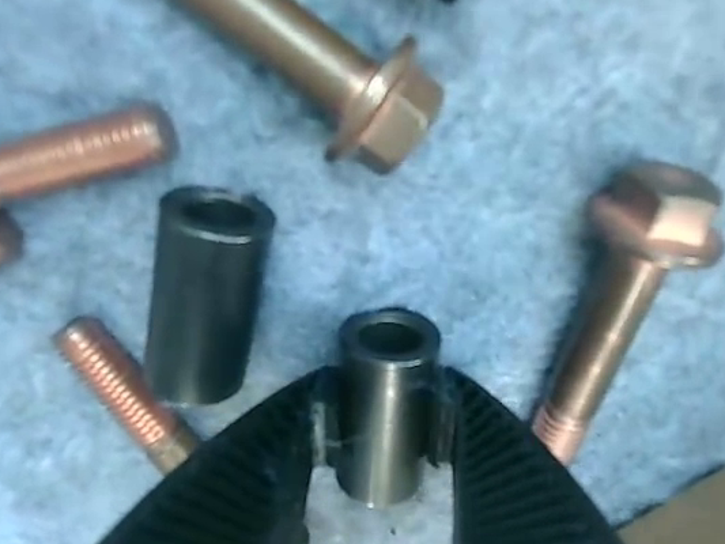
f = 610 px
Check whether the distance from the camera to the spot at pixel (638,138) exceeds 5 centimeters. Yes
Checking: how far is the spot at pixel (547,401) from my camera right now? Around 11.2 centimeters.
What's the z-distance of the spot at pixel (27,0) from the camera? It's roughly 8.8 centimeters from the lens.
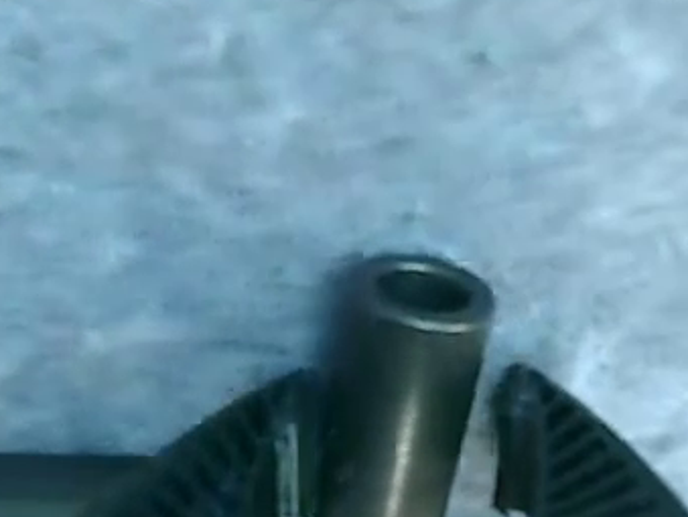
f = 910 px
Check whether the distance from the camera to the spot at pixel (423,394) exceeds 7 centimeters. Yes
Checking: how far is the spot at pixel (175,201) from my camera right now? Around 11.2 centimeters.
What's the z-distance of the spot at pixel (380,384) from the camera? It's roughly 10.1 centimeters from the lens.
